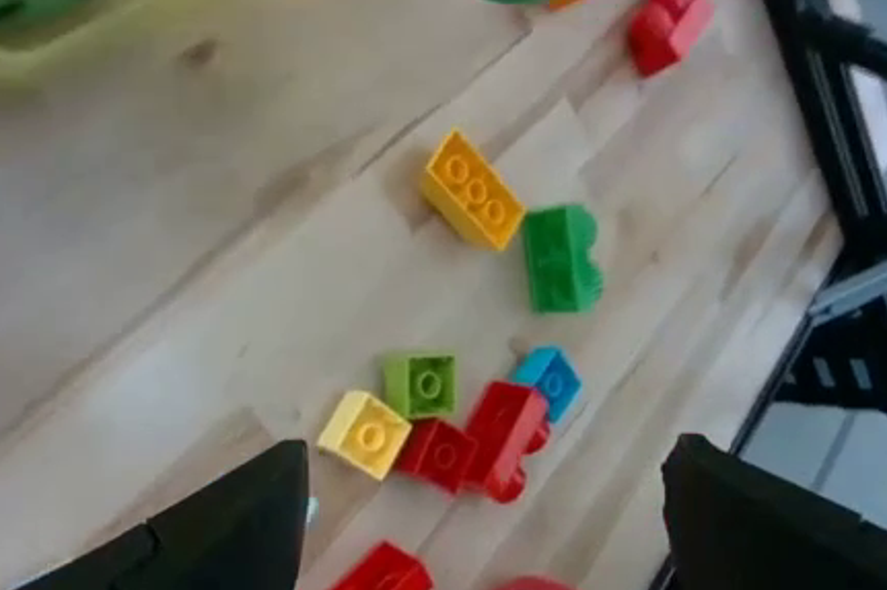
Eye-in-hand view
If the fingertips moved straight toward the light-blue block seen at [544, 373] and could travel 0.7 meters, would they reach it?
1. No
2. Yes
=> 2
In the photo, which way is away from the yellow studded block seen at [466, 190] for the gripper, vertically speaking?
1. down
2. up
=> 1
